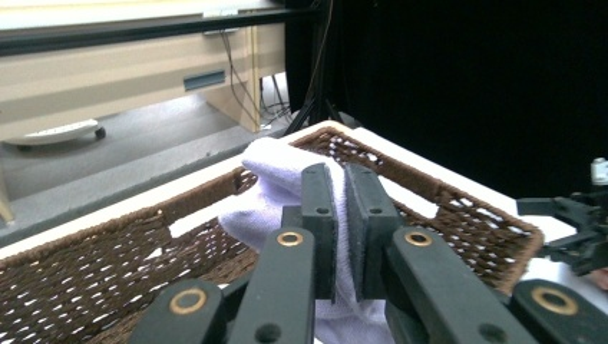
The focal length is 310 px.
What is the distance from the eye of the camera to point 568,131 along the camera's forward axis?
1.018 metres

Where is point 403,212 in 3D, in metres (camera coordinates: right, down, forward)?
(0.118, 0.049, 0.364)

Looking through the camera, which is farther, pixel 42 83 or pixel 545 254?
pixel 42 83

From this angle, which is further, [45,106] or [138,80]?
[138,80]

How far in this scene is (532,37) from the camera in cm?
100.9

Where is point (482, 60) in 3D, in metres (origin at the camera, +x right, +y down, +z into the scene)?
(0.669, -0.412, 1.147)

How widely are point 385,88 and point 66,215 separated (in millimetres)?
1512

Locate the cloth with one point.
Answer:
[276,175]

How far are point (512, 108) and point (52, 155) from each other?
83.50 inches

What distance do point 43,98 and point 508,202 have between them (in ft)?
4.877

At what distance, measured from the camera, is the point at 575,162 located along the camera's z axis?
1033mm

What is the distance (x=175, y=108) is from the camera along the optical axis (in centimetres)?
209.8

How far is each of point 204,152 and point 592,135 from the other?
1619 millimetres

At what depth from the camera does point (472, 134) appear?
128.1 cm

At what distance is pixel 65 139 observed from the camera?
1.597 meters

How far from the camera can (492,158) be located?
125.5 centimetres

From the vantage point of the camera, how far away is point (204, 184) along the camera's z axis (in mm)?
317

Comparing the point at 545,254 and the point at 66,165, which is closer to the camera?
the point at 545,254
